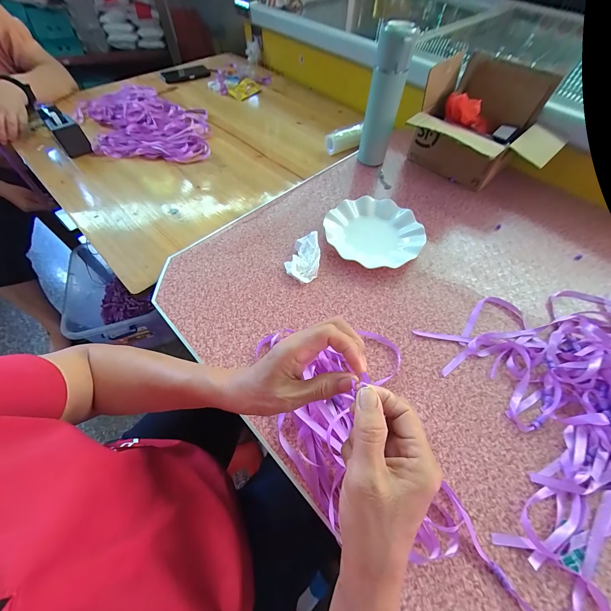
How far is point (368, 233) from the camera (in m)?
0.512
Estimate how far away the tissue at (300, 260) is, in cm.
48.6
